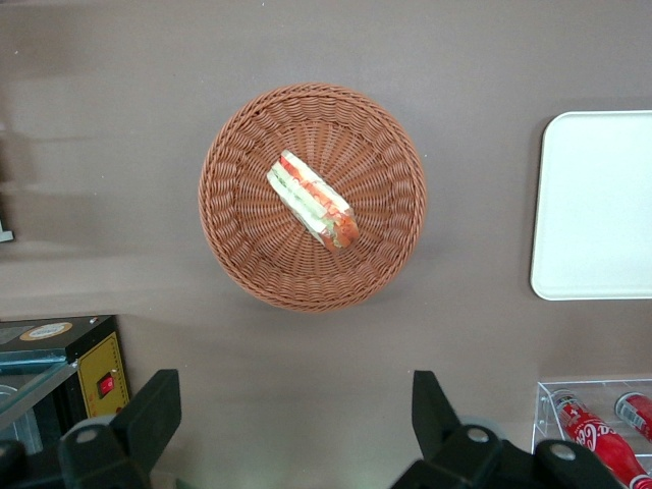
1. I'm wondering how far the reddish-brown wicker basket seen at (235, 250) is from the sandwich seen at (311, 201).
15.0 centimetres
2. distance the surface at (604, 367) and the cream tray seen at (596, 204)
25.8 centimetres
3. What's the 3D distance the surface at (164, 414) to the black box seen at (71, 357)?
44.8 centimetres
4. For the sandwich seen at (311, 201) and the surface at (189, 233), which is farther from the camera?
the surface at (189, 233)
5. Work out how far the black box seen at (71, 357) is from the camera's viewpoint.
48.8 centimetres
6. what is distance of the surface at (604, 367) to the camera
61.1 centimetres
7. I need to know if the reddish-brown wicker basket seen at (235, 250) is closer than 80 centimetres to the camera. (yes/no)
yes
